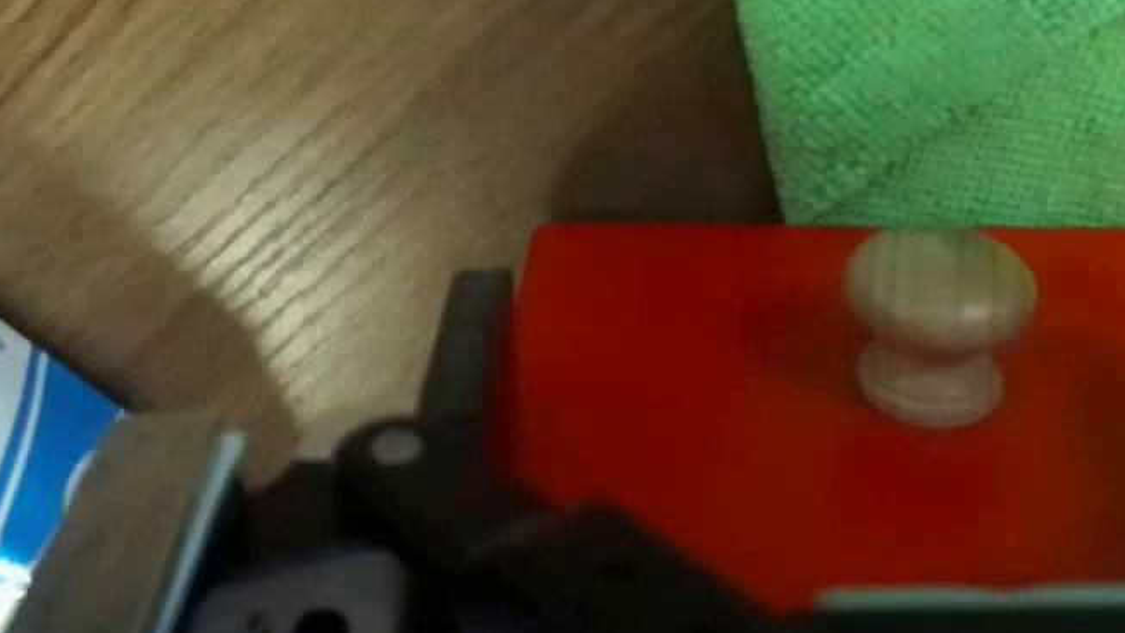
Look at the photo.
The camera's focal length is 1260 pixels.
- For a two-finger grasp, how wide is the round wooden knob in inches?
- 0.8 in.
